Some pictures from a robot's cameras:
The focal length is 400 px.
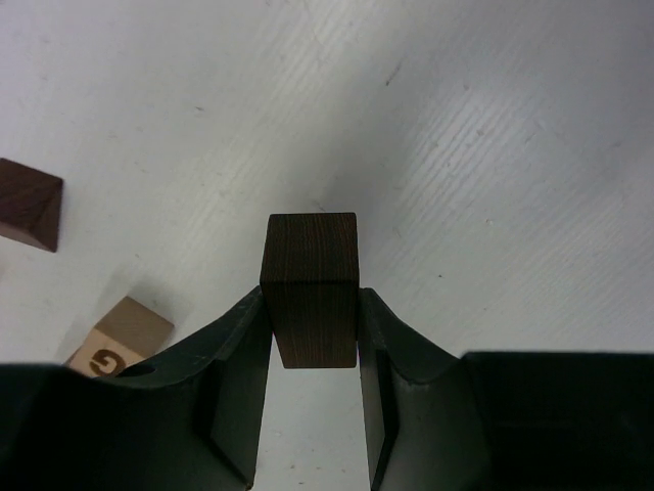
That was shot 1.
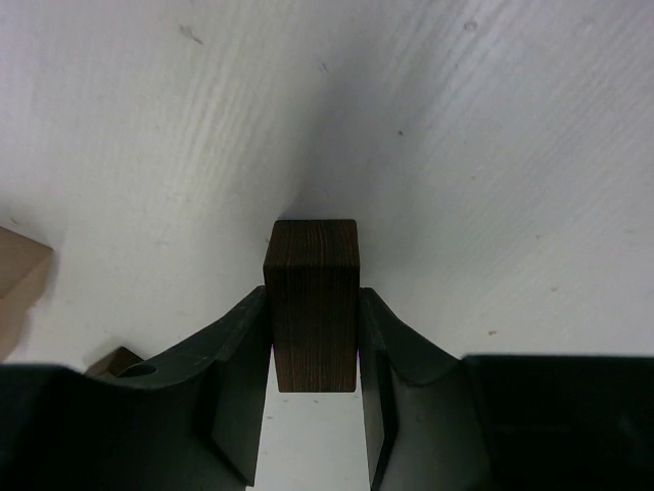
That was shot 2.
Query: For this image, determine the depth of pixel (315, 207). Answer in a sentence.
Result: As far as I can tell, pixel (315, 207) is 0.144m from the camera.
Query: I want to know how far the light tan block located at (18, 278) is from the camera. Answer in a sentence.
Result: Seen from the camera, the light tan block located at (18, 278) lies at a depth of 0.142m.
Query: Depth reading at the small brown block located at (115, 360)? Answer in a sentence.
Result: The camera sees the small brown block located at (115, 360) at a depth of 0.181m.
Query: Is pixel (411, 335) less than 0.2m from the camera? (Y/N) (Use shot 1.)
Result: Y.
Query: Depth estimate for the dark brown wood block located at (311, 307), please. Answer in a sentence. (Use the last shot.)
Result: Measured from the camera, the dark brown wood block located at (311, 307) is 0.128m away.
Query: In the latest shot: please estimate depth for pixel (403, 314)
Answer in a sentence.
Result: From where the picture was taken, pixel (403, 314) is about 0.173m away.
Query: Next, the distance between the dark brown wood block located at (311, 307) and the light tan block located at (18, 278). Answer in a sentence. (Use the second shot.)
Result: Between the dark brown wood block located at (311, 307) and the light tan block located at (18, 278), the distance is 0.108m.
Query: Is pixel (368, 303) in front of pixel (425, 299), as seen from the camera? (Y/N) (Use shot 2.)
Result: Y.
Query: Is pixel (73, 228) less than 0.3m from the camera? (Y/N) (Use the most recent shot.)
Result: Y.
